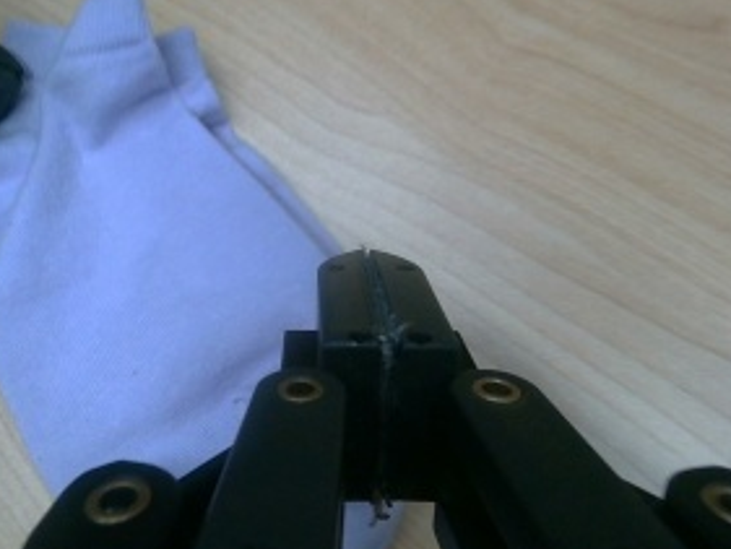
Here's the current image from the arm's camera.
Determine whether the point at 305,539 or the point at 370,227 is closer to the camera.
The point at 305,539.

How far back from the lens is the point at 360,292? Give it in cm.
~9.2 cm.

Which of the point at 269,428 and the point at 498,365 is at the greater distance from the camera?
The point at 498,365.

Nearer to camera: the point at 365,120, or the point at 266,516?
The point at 266,516.

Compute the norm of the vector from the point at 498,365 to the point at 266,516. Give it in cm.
~10.6 cm.

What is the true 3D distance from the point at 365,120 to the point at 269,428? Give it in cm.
~13.0 cm.

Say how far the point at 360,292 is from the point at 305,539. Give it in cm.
~4.8 cm.

